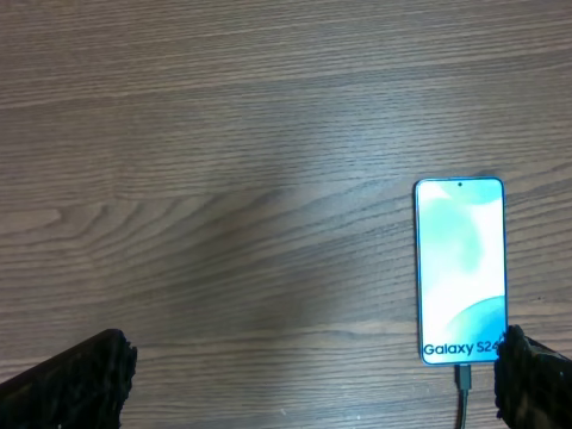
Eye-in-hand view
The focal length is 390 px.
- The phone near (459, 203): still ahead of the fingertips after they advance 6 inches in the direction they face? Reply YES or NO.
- YES
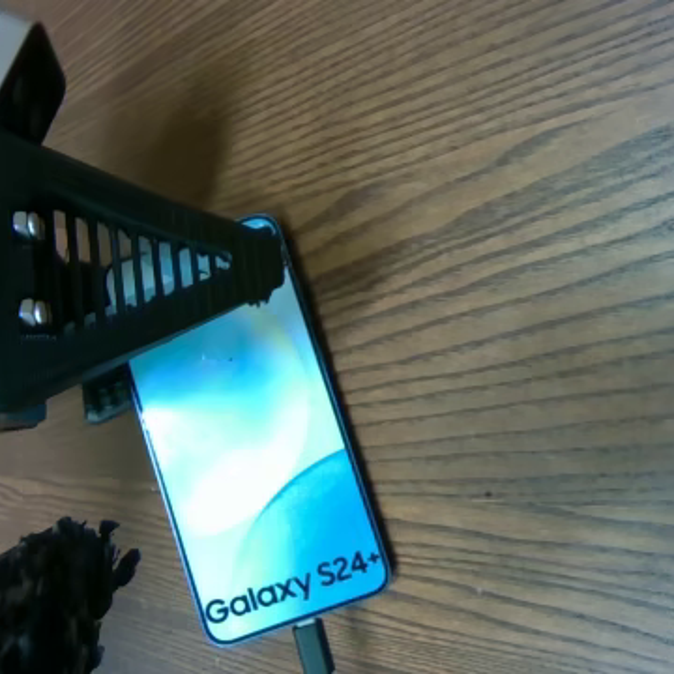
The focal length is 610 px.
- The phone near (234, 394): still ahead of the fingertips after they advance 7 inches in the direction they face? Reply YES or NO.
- NO
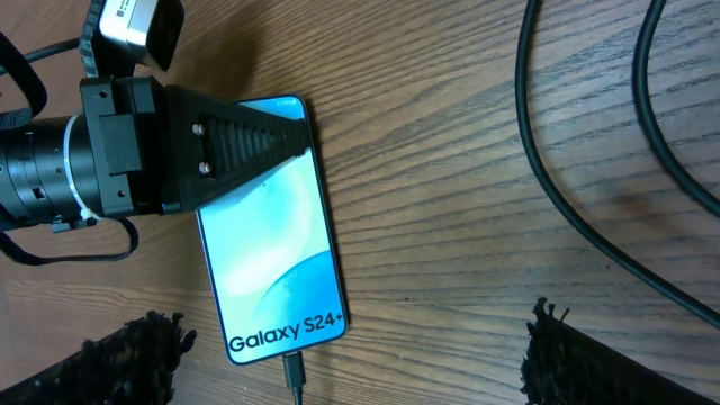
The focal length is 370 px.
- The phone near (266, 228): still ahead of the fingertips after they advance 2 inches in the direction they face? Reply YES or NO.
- YES
